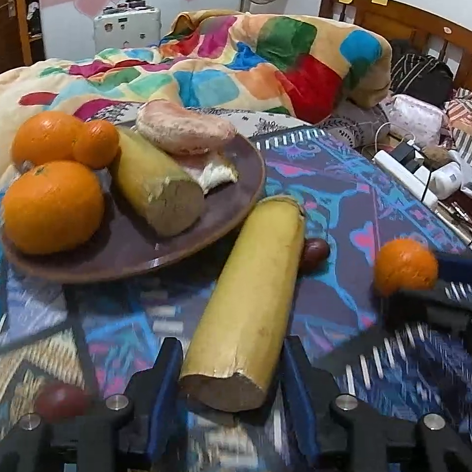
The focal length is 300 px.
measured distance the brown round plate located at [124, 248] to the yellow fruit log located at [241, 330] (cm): 9
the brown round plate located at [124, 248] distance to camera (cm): 16
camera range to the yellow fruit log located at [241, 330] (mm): 104
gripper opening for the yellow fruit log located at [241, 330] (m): 0.03
